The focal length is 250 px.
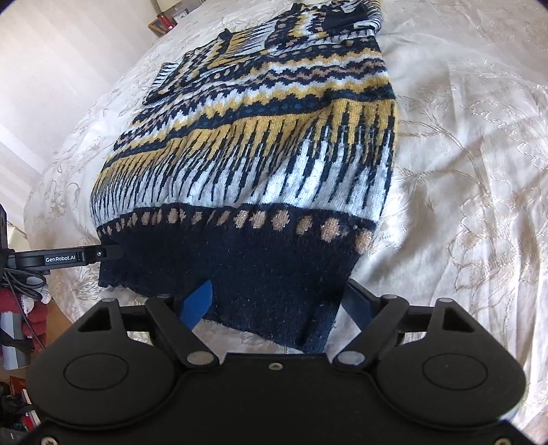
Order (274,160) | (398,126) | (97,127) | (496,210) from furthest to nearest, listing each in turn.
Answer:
(97,127) > (274,160) > (398,126) > (496,210)

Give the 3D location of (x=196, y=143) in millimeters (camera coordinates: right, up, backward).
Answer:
(-75, 74, -217)

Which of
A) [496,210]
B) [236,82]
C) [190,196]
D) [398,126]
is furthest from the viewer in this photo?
[236,82]

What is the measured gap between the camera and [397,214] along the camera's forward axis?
0.410 feet

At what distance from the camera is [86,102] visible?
1.094 metres

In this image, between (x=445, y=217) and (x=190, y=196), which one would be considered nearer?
(x=445, y=217)

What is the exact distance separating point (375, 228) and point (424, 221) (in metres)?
0.027

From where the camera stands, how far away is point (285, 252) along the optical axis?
0.482 ft

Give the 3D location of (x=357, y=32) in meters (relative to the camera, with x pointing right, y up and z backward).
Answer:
(0.091, 0.224, -0.223)

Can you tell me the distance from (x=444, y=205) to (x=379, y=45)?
19.7cm

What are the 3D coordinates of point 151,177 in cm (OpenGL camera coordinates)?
(-12.4, 4.6, -22.5)

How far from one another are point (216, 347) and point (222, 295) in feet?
0.133

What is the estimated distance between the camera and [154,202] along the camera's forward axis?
0.213 meters

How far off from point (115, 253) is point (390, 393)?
0.886 ft

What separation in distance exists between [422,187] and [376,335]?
92mm

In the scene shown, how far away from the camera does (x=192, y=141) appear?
0.215 metres

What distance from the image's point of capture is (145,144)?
27.6 cm

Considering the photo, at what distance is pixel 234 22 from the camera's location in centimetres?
45.8

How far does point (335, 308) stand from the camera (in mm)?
131

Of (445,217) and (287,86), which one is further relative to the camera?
(287,86)

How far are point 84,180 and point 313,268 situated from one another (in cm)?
40.7

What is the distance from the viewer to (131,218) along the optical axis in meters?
0.226

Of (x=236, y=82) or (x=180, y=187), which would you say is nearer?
(x=180, y=187)
